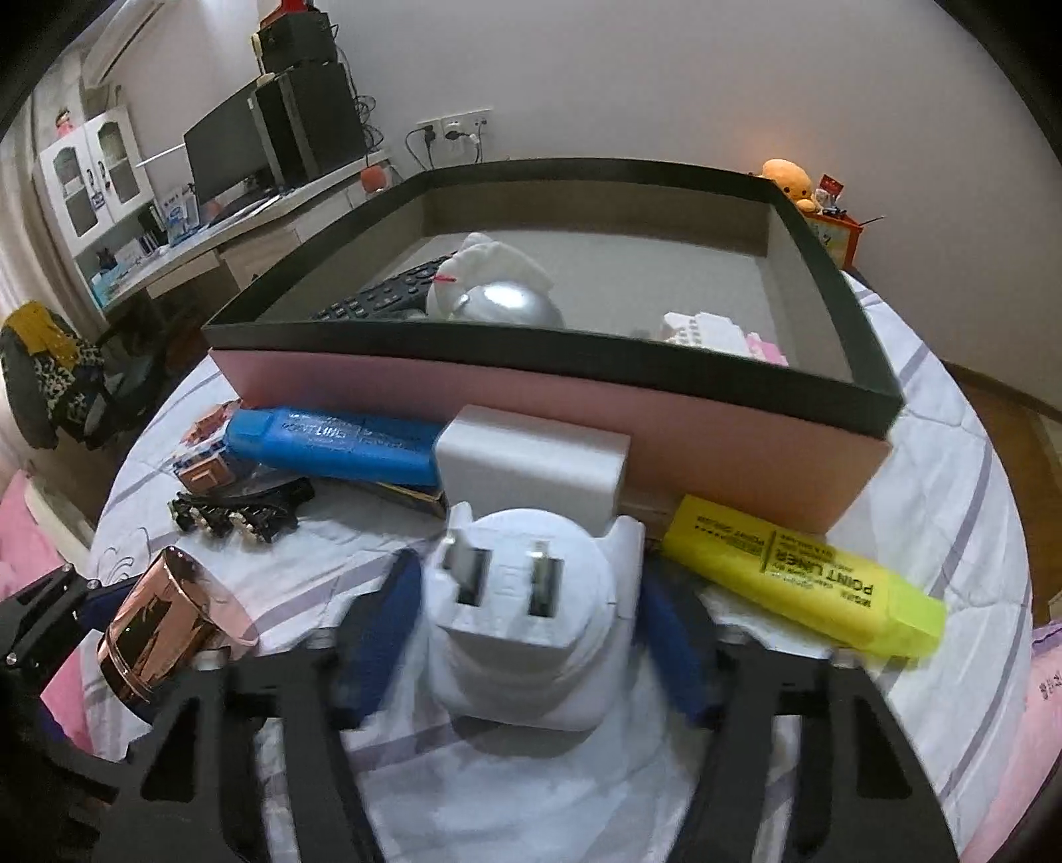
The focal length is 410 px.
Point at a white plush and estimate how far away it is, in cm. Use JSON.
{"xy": [492, 273], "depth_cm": 14.5}
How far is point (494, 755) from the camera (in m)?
0.083
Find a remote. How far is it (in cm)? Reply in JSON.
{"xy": [385, 299], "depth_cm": 20.1}
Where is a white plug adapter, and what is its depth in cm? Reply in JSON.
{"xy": [522, 621], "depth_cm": 6.2}
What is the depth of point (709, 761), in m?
0.047
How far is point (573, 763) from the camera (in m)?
0.080
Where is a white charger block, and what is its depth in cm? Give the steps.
Location: (535, 459)
Edge pixels: (435, 453), (621, 486)
Size in the image = sqrt((621 - 435)^2 + (486 - 453)^2) = 189 px
Actual size ≈ 4.9 cm
Depth = focal length * actual size / size in the image = 410 * 4.9 / 189 = 10.6 cm
